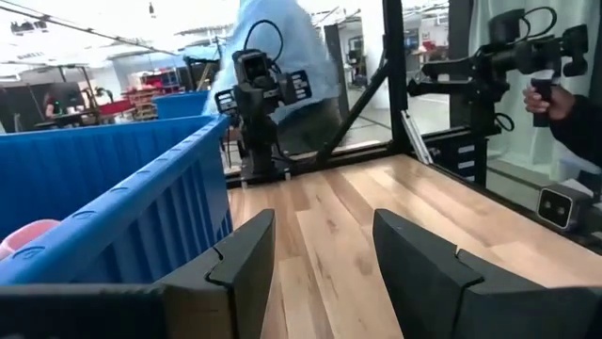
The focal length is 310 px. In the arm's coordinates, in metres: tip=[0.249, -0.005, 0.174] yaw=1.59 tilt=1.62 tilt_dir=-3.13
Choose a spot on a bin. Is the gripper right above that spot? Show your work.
Bin: pixel (124, 203)
Where the gripper would land: below the picture
Gap right in the picture ≈ -0.106 m
Gap up in the picture ≈ 0.050 m
Picture right, in the arm's axes = (cos(yaw), sin(yaw)) = (cos(1.59), sin(1.59)) = (-0.019, 1.000)
Picture up, in the arm's axes = (-sin(yaw), cos(yaw)) = (-1.000, -0.019)
Move = gap right × picture right + gap up × picture up = -0.106 × (-0.019, 1.000) + 0.050 × (-1.000, -0.019) = (-0.048, -0.107) m
Target = tip + move = (0.249, -0.005) + (-0.048, -0.107) = (0.201, -0.112) m
Distance to move = √((-0.048)² + (-0.107)²) = 0.117 m
Lined up (within 0.02 m)? 0.117 ≥ 0.02, so no
